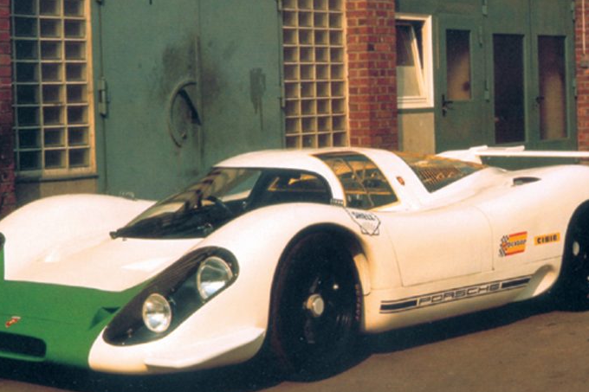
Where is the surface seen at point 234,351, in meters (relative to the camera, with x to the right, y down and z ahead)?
(-0.27, 0.69, 5.49)

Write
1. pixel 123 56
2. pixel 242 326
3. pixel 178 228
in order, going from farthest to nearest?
pixel 123 56, pixel 178 228, pixel 242 326

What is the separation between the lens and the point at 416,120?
1408cm

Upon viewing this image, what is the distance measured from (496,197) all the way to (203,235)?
5.94ft

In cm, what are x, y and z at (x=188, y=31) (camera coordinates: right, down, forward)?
(-96, -149, 1123)

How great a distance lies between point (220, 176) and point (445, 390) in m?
2.09

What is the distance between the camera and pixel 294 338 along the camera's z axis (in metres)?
5.84

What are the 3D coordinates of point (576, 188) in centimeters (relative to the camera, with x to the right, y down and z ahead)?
(171, -5, 753)

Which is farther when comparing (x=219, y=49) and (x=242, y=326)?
(x=219, y=49)

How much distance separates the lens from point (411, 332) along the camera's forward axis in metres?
7.30

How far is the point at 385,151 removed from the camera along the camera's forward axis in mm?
7392

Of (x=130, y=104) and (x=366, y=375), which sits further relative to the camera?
(x=130, y=104)

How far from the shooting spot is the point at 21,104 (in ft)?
32.9

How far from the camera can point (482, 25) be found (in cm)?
1516

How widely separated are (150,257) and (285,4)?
6.51m

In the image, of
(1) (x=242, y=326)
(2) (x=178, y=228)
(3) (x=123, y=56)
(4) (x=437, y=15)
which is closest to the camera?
(1) (x=242, y=326)

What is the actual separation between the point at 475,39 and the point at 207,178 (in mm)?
8463

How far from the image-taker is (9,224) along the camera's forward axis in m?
6.97

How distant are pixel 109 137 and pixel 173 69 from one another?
3.21 feet

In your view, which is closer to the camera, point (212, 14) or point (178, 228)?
point (178, 228)

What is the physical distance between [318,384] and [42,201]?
2342 millimetres

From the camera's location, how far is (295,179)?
7098mm

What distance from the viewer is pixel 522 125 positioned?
52.6ft
